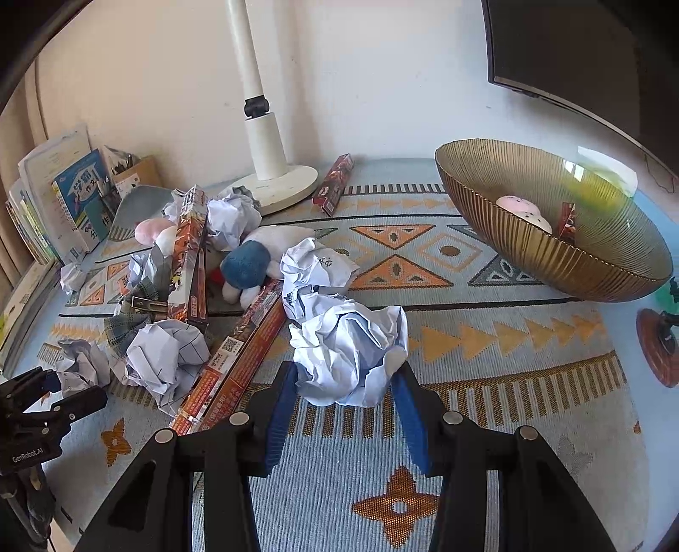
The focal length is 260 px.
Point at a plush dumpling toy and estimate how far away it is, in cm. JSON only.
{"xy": [255, 259], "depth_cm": 17.6}
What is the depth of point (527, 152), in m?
0.23
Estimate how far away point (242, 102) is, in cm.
31.4
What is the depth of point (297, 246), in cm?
15.6
